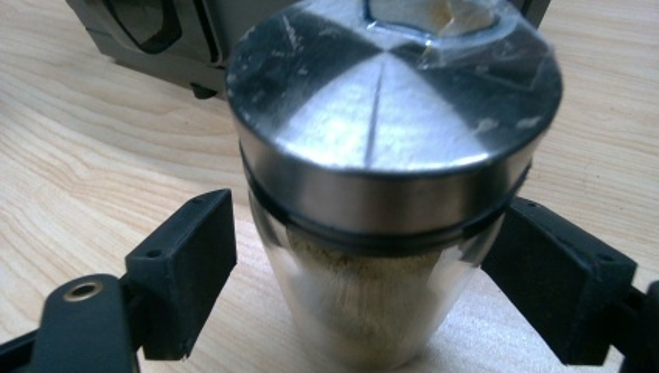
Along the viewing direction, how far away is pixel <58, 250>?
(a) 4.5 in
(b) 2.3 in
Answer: (a)
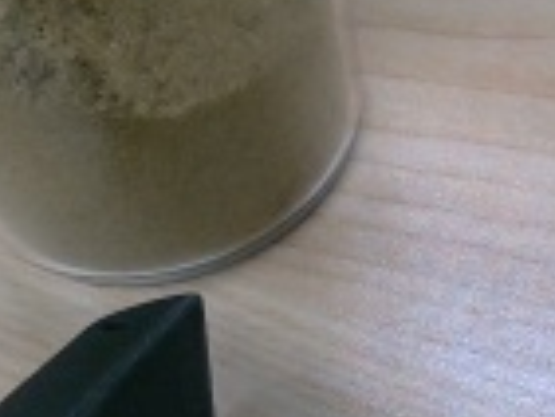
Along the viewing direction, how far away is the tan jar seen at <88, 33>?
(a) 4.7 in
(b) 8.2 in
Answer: (a)
